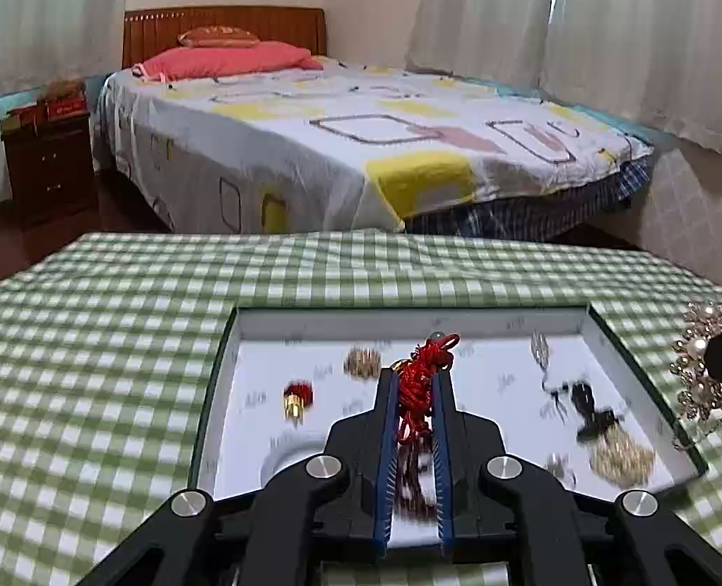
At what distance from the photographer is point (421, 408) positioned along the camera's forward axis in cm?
12.3

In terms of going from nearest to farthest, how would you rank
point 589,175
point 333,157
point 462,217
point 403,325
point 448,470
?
point 448,470, point 403,325, point 333,157, point 462,217, point 589,175

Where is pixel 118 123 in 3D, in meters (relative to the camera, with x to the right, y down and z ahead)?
(-1.095, -0.719, 1.604)

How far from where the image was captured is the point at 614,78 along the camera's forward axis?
134.9 cm

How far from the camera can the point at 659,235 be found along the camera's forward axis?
4.950ft

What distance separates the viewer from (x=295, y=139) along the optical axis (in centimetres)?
69.0

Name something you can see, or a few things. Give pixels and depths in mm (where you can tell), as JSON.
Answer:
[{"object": "red cord", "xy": [419, 379]}, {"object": "tray", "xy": [218, 386], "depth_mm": 296}]

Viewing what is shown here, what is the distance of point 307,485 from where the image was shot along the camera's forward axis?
2.98 inches

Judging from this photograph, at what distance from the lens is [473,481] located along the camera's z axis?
0.075 meters

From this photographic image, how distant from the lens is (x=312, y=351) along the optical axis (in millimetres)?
366

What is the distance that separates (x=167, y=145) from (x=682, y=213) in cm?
188.9

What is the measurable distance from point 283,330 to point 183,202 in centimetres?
91.9

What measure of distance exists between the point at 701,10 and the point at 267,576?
1.865 meters

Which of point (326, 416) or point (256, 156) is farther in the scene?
point (256, 156)

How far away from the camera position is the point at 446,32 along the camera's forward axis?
1863 mm

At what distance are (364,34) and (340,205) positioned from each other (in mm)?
2289

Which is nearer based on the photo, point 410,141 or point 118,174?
point 410,141

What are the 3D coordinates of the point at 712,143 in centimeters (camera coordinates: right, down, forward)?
(128.0, -55.1, 114.8)
